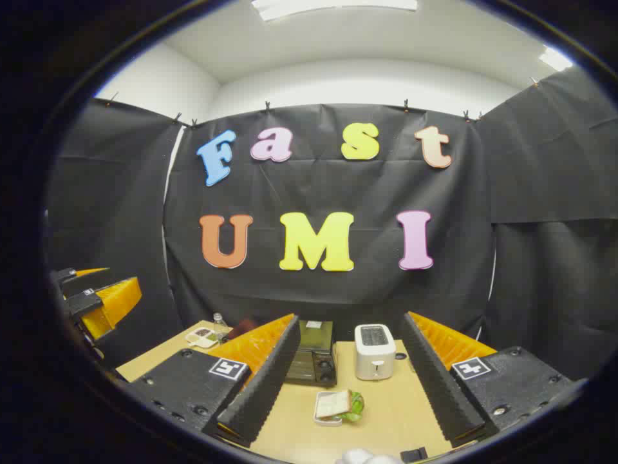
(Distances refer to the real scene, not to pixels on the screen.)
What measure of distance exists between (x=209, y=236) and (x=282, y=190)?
1.577 ft

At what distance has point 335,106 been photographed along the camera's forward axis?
964 mm

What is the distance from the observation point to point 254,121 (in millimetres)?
1034

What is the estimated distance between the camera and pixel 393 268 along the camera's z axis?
86.3 centimetres

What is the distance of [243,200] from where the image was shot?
40.16 inches

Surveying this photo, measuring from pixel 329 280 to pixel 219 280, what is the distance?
1.923ft

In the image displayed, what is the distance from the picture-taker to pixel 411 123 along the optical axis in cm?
91.0

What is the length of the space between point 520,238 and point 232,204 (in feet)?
4.663

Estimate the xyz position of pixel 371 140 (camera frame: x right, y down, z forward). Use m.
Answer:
(0.300, -0.537, 0.935)

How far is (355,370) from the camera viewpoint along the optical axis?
0.562 metres

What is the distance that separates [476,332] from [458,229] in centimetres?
68.9

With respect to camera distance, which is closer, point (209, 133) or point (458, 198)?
point (458, 198)

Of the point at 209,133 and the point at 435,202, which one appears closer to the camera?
the point at 435,202

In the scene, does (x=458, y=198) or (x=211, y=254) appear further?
(x=211, y=254)

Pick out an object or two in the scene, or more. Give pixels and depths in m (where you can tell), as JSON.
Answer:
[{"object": "food", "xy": [337, 405]}, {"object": "little dish", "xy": [203, 336], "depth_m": 0.756}]

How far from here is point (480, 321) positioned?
72.6 centimetres

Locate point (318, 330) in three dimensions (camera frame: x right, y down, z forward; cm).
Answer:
(2.1, 35.9, 60.1)

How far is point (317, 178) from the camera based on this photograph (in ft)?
3.201
